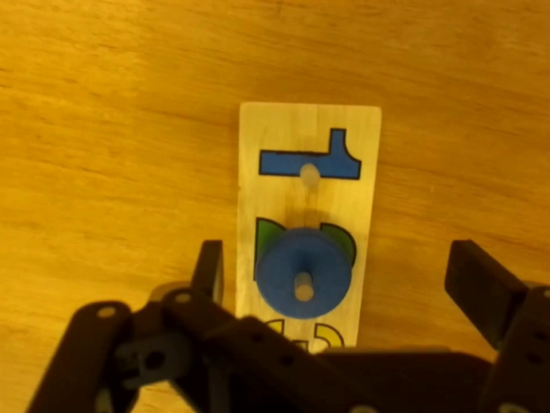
Distance of the wooden stand at 291,123 from camera < 20 cm? Write 1 for yes and 0 for no. 1
Work out how far point 15,377 is from the camera's viewpoint. Give it in centimetres. 20.4
How far is the bare peg at 310,174 from where the picture was taken? Give it in centimetres. 17.0
Point 374,110 or point 427,302, farther from camera? point 427,302
is point 177,366 further away than 20 cm from cam
Write 1 for yes and 0 for no. 0
More than 21 cm between the camera and point 251,346? Write 1 for yes and 0 for no. 0
